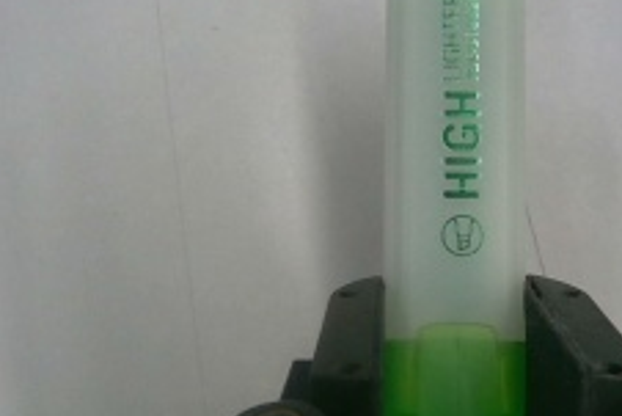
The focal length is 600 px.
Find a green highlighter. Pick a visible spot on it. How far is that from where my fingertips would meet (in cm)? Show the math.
Where the fingertips would meet: pixel (448, 329), depth ≈ 11.2 cm
Green highlighter: pixel (455, 1), depth ≈ 8.8 cm
Forward = object depth - fingertip depth = 8.8 - 11.2 = -2.4 cm
Right of the fingertips ≈ -0.1 cm
Down from the fingertips ≈ -5.0 cm
Distance = √(forward² + right² + down²) = √((-2.4)² + (-0.1)² + (-5.0)²) = 5.5 cm
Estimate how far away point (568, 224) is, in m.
0.163
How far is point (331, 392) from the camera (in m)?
0.071
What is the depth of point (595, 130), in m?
0.170
